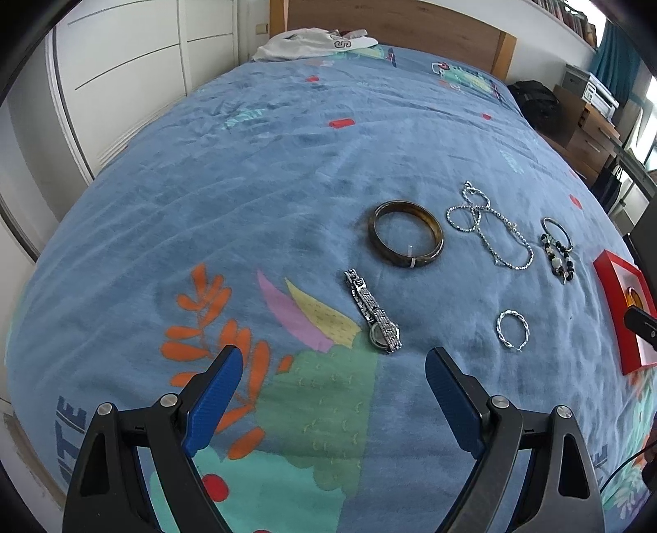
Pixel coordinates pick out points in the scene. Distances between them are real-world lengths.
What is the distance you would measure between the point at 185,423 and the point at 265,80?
0.82 metres

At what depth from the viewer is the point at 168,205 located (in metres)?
0.24

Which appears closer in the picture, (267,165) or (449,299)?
(449,299)

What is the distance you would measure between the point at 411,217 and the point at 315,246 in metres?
0.10

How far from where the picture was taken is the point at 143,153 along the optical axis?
330 millimetres

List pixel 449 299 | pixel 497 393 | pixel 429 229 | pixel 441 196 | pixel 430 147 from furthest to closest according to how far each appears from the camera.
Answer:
pixel 430 147 → pixel 441 196 → pixel 429 229 → pixel 449 299 → pixel 497 393

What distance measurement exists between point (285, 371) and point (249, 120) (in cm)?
41.9

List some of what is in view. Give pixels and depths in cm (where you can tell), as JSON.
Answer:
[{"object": "dark brown bangle", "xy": [407, 239]}, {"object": "silver watch", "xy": [373, 311], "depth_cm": 19.2}, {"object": "twisted silver ring bracelet", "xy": [513, 329]}, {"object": "beaded bracelet", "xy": [557, 250]}]

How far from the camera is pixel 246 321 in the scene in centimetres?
18.1

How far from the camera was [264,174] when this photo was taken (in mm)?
268

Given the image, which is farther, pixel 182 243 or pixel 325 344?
pixel 182 243

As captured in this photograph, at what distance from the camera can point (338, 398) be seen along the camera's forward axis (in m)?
0.16

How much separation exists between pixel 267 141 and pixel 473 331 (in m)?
0.35

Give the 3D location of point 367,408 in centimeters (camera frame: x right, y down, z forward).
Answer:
(2.3, 8.6, 15.4)

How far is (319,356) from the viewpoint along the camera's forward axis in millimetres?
172

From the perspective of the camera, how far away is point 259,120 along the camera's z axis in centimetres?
36.6

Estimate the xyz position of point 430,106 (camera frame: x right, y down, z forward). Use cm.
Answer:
(24.2, -43.7, 49.3)

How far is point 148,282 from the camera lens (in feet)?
0.63
